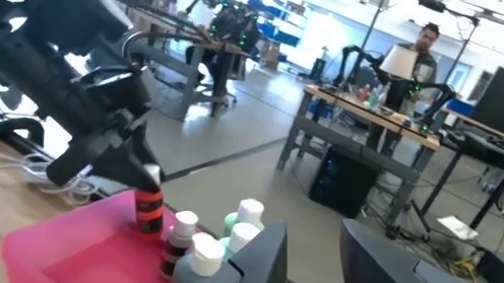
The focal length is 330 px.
gripper line-up move for the white cap at (x=207, y=249) ... 8.2 centimetres left and 10.4 centimetres down
fingertip plane to the white cap at (x=207, y=249) ... 15.5 centimetres
